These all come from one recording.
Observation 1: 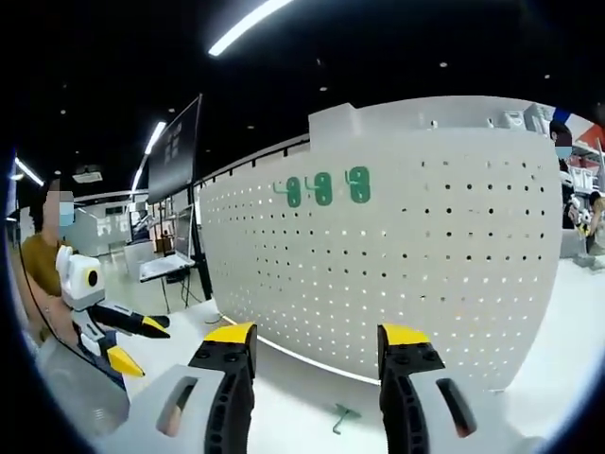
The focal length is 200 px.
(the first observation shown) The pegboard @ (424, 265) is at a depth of 20.2 cm.
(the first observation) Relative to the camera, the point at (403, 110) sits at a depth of 221.0 cm.
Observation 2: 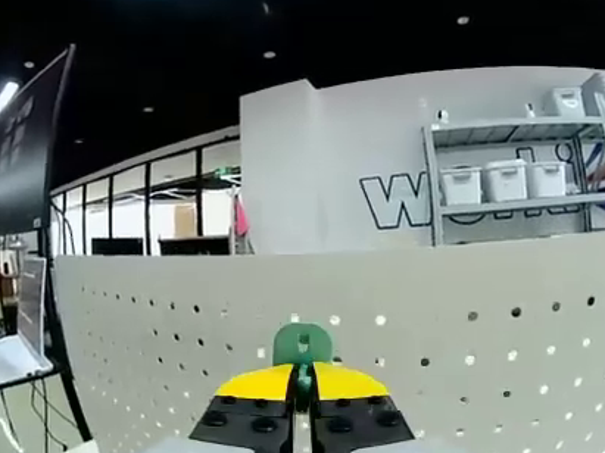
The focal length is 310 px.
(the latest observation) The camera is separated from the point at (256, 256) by 19.2 cm.
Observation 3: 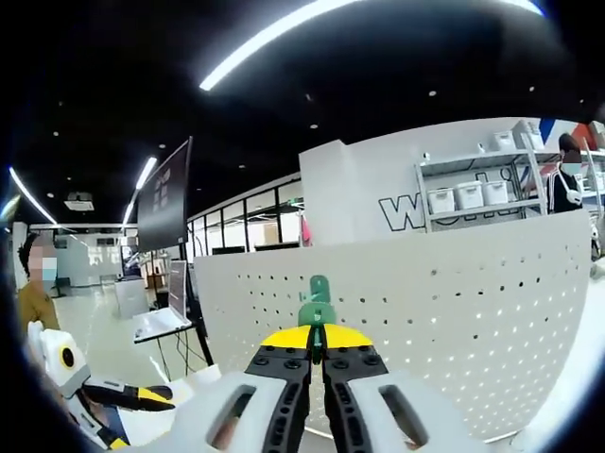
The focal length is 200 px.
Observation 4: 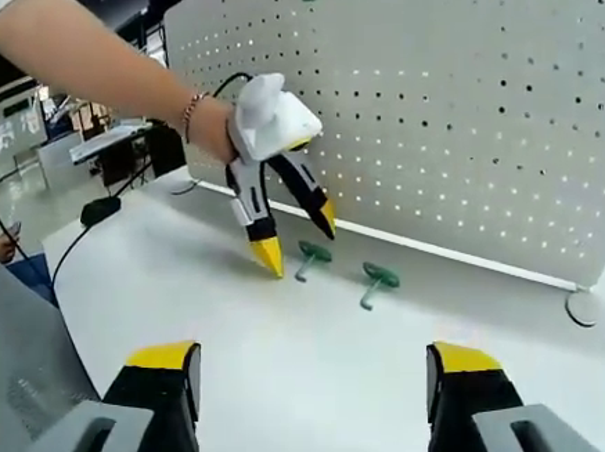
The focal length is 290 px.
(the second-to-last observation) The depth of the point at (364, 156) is 271.0 cm.
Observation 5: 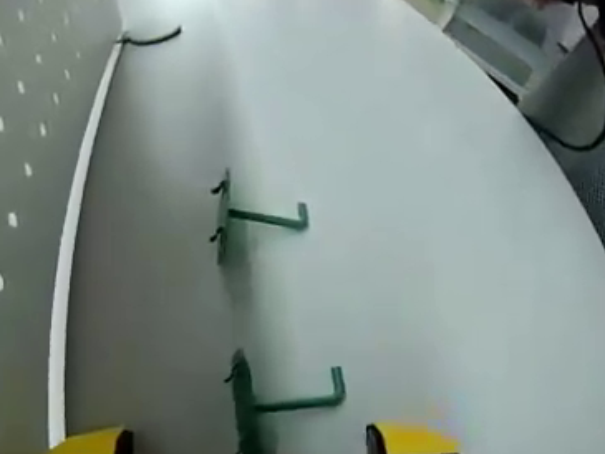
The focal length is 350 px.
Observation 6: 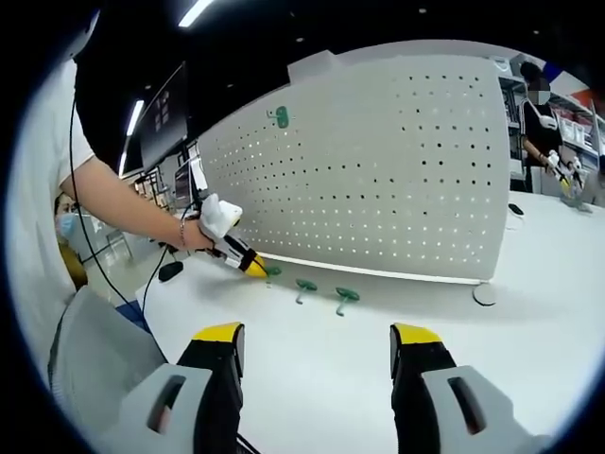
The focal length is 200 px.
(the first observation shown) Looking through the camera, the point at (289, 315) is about 33.8 cm away.
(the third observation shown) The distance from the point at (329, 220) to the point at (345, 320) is 260.5 cm.
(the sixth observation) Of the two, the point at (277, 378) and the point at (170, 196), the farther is the point at (170, 196).
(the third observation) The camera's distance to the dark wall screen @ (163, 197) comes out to 59.3 cm.
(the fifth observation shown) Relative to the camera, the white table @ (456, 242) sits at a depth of 17.6 cm.
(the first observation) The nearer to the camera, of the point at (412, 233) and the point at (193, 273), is the point at (412, 233).
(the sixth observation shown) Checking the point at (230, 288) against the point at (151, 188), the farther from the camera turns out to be the point at (151, 188).
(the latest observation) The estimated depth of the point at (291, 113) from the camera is 31.4 cm.
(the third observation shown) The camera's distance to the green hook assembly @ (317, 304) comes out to 12.5 cm.
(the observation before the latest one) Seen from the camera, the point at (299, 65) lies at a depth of 25.5 cm.
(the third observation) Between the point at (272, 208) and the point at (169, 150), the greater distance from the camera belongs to the point at (272, 208).
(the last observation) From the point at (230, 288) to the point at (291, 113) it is 38.3 cm.
